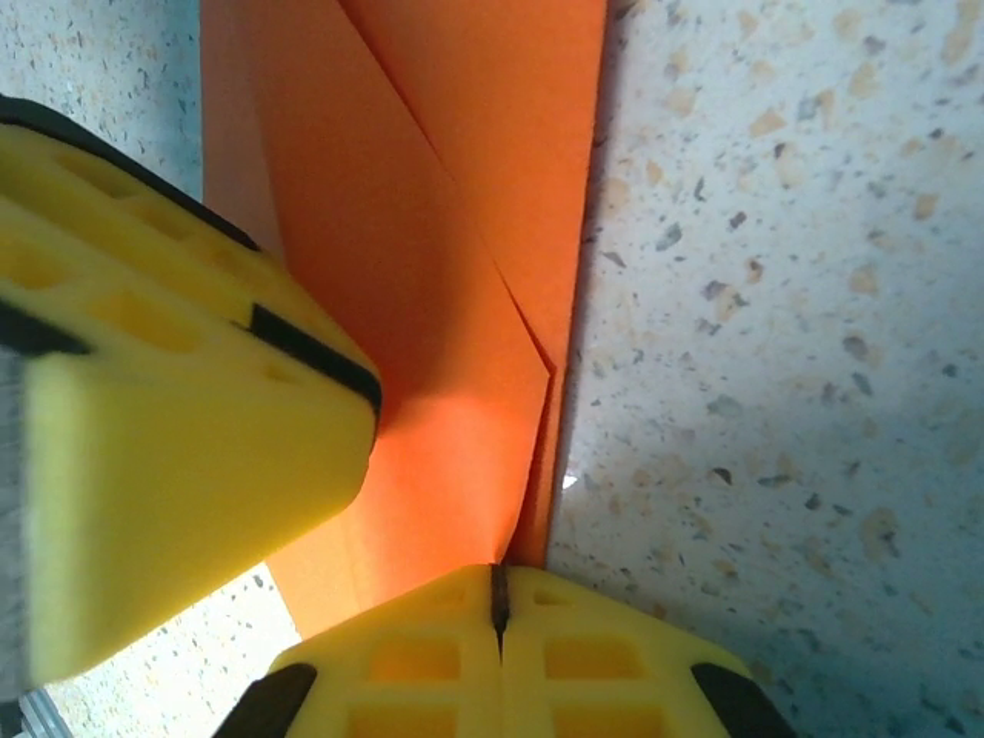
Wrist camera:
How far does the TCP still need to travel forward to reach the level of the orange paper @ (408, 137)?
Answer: 2.7 cm
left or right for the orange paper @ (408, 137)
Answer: Left
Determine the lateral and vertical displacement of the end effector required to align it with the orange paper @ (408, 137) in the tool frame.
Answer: Left 1.4 cm / up 6.4 cm
